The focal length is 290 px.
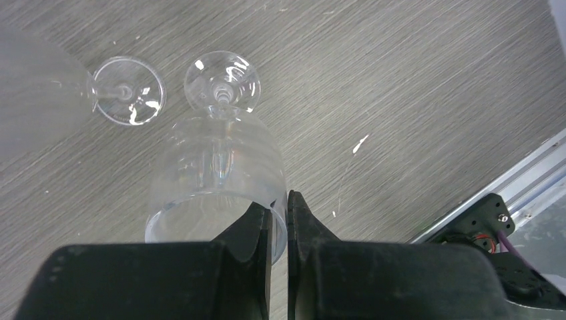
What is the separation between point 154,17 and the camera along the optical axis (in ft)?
0.89

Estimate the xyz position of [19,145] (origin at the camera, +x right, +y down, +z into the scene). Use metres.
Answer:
(-0.253, -0.015, 0.274)

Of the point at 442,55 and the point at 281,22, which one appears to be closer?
the point at 281,22

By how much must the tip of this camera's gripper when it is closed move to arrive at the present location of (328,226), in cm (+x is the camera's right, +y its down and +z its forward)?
(5.9, 6.2, 20.3)

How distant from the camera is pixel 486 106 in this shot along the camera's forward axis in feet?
1.17

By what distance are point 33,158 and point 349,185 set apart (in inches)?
13.05

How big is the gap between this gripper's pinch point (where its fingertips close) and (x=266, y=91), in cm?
18.0

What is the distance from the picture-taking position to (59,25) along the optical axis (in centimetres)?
25.8

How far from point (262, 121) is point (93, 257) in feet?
0.93

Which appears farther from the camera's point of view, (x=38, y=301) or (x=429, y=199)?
(x=429, y=199)

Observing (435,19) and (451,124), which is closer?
(435,19)

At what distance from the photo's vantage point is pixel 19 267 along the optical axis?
0.30 meters

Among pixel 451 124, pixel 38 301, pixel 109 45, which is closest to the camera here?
pixel 38 301

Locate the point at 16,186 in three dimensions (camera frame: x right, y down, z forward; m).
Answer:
(-0.263, 0.025, 0.281)

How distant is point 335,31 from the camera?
0.994ft

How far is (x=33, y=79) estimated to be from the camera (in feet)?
0.87

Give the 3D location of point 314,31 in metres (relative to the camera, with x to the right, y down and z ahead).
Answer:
(0.033, -0.134, 0.299)

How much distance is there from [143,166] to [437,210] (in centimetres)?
36.1

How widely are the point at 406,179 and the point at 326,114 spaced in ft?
0.44

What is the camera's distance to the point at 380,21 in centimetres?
30.9

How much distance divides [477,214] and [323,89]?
26.8cm

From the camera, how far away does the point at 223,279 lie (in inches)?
1.66

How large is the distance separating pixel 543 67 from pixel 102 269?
1.615ft

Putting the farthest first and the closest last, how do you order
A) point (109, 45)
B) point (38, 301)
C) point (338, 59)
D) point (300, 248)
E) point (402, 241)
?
point (402, 241), point (338, 59), point (109, 45), point (300, 248), point (38, 301)

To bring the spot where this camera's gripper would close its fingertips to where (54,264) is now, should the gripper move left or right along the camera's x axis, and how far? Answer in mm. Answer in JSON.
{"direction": "left", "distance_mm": 23}

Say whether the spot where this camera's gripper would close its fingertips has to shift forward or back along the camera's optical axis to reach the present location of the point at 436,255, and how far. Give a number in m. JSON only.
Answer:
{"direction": "back", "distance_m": 0.116}

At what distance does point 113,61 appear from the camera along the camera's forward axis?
0.27m
